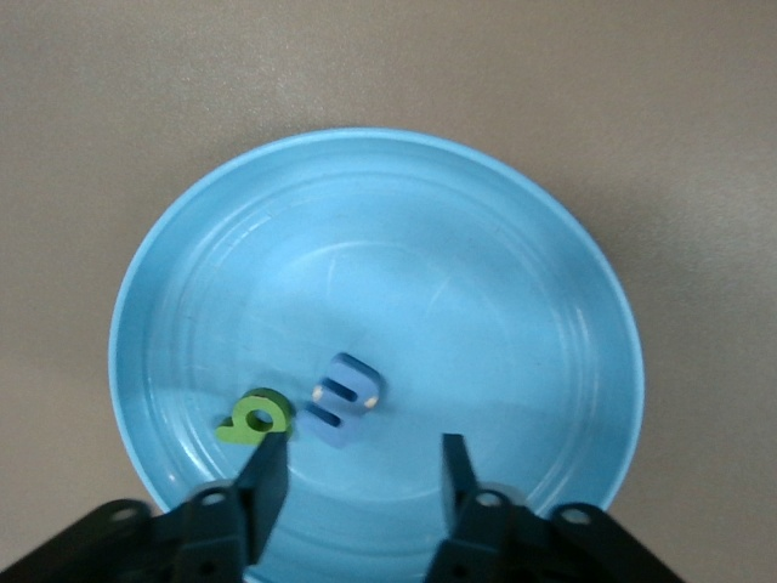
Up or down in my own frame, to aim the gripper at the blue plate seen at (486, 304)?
Up
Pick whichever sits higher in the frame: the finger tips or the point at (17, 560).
The finger tips
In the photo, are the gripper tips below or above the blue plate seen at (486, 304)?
Below
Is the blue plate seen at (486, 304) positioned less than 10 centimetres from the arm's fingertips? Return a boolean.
True
